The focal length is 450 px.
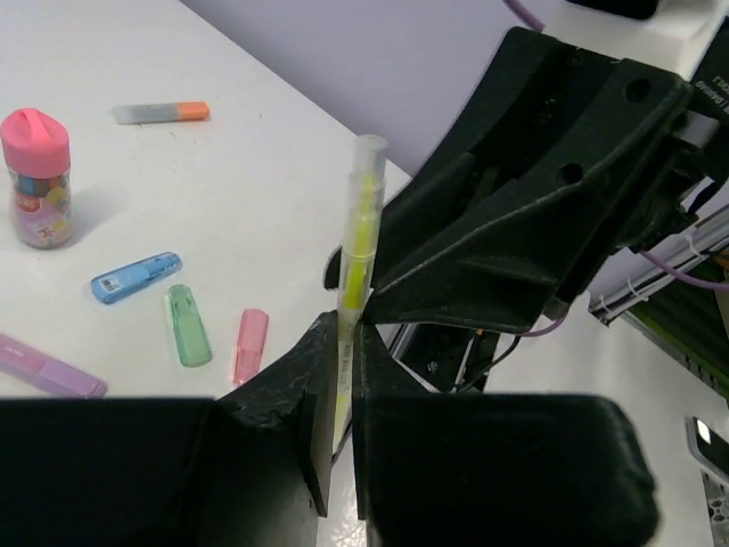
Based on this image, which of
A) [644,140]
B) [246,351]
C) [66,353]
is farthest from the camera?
[246,351]

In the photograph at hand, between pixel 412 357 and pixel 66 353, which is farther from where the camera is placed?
pixel 412 357

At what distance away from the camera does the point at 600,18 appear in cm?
16.4

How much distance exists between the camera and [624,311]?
742 mm

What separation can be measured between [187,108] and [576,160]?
555mm

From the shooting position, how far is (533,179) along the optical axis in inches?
5.66

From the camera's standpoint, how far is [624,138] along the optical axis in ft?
0.446

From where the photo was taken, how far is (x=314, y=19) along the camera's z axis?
0.706 m

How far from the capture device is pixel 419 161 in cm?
77.1

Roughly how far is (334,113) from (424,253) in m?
0.708

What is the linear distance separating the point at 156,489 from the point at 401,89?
758 millimetres

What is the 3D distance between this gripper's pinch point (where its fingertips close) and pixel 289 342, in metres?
0.328

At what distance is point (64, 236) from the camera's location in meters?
0.404

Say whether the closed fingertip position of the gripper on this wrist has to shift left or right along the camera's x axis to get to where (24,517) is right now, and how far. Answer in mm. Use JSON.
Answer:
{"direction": "left", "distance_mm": 16}

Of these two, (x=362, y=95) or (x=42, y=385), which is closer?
(x=42, y=385)

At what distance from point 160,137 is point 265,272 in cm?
22.2

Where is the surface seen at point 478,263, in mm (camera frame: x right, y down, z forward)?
(37, -5, 145)

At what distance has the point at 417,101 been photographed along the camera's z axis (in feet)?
2.349

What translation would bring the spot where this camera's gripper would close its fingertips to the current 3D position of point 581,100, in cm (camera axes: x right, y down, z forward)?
(8.4, -8.1, 1.1)

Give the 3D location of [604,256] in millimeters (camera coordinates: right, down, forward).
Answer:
(91, -8, 169)

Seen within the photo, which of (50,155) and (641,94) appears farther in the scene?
(50,155)

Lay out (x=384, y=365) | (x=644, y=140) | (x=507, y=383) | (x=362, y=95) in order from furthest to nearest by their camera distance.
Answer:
(x=362, y=95) > (x=507, y=383) > (x=644, y=140) > (x=384, y=365)

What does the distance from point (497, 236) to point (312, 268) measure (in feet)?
1.341

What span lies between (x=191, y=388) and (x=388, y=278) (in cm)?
31.8

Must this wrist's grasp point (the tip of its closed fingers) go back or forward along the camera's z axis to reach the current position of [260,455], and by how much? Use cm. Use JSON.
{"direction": "back", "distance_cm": 10.1}

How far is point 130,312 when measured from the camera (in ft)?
1.333

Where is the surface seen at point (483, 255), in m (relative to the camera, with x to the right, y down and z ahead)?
(0.039, -0.007, 0.147)
